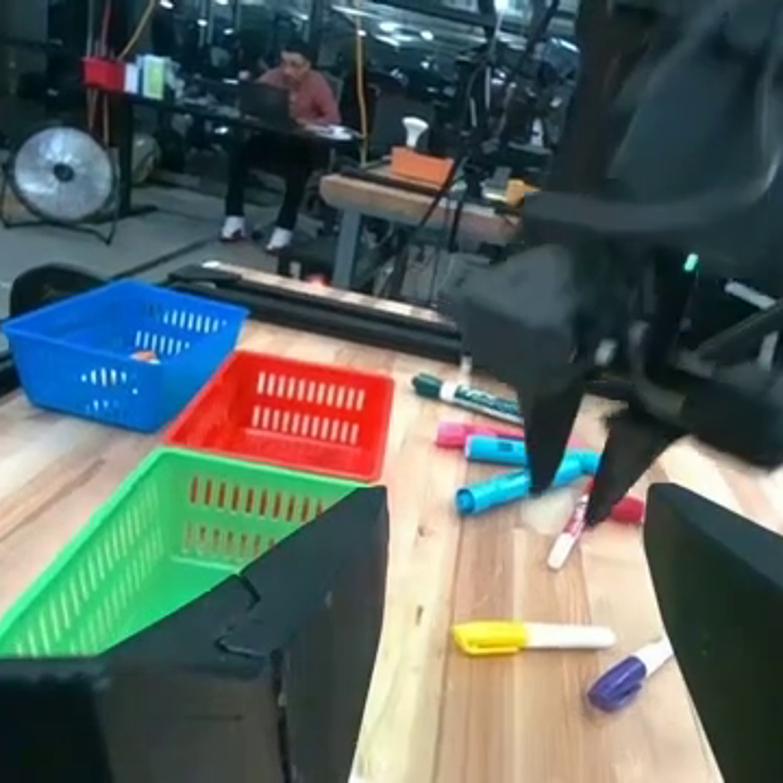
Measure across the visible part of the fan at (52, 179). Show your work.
Real size ≈ 54.9 cm
Opposite edges: (2, 171), (116, 189)
Apparent size = √((116 − 2)² + (189 − 171)²) = 115 px
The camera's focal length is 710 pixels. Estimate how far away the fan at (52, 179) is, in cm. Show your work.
Distance from the camera = focal length × real size / apparent size = 710 × 54.9 / 115 = 338.9 cm
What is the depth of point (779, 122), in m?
0.199
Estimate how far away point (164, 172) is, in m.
4.284
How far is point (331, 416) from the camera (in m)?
0.508
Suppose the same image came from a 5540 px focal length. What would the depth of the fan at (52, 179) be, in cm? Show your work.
Distance from the camera = focal length × real size / apparent size = 5540 × 54.9 / 115 = 2644.7 cm
